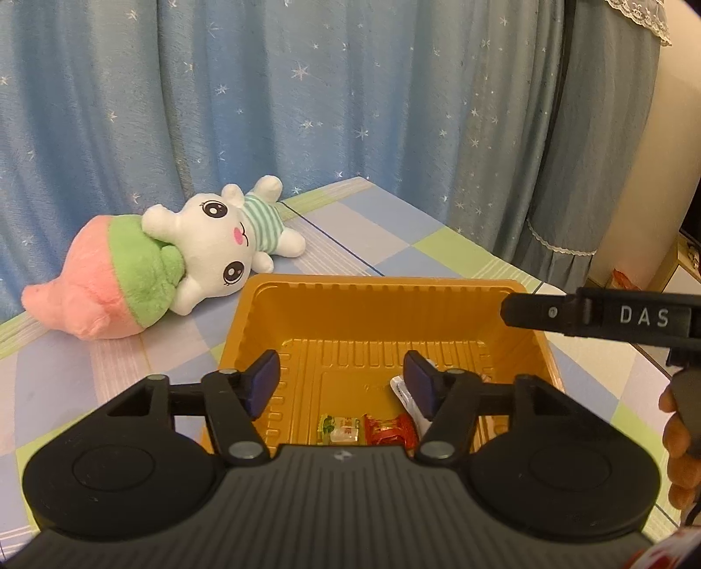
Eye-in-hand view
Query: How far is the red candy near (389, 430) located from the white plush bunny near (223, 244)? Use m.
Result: About 0.252 m apart.
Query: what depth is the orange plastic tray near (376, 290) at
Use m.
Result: I'd estimate 0.301 m.
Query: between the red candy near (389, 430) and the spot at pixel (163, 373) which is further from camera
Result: The spot at pixel (163, 373) is the farther one.
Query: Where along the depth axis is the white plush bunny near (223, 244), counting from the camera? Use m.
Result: 0.341 m or so.
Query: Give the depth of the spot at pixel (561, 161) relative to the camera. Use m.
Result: 0.954 m or so.
